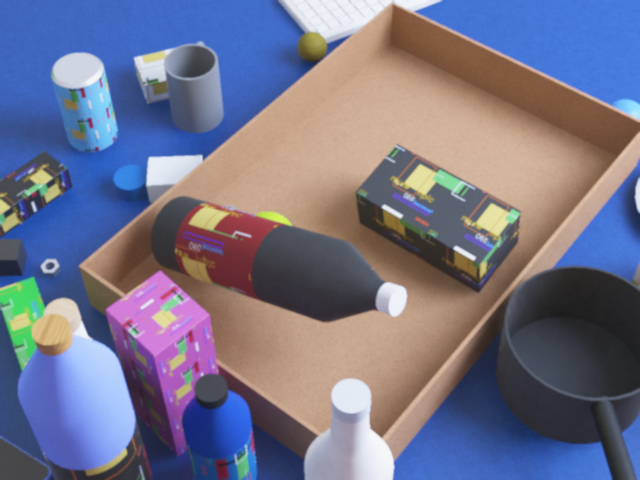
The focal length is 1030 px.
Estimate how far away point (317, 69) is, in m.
1.37
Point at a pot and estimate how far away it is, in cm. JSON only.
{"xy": [574, 356], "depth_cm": 116.3}
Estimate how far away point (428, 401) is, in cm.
108.0
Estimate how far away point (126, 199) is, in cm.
131.7
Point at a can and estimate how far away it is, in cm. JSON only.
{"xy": [84, 101], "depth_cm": 130.1}
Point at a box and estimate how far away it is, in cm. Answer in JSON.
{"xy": [438, 217], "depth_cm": 120.1}
